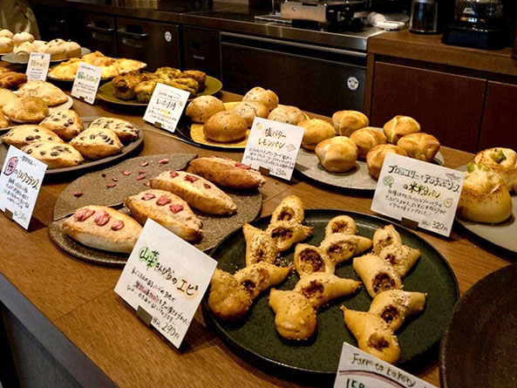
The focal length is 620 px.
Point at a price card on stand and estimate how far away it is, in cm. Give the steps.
Pixel: (166, 280)
Opposite edges: (153, 221), (177, 347)
Size in pixels = √((177 − 153)² + (347 − 221)²) = 128 px
Real size ≈ 12.7 cm
Distance from the camera = focal length × real size / size in pixels = 620 × 12.7 / 128 = 61.5 cm
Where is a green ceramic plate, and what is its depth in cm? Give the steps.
Pixel: (330, 316)
Opposite edges: (209, 324), (459, 293)
Size in pixels = √((459 − 209)² + (324 − 293)²) = 252 px
Real size ≈ 24.0 cm
Distance from the camera = focal length × real size / size in pixels = 620 × 24.0 / 252 = 59.0 cm
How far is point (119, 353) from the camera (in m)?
0.58
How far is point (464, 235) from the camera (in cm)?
75.6
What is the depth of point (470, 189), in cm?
75.3
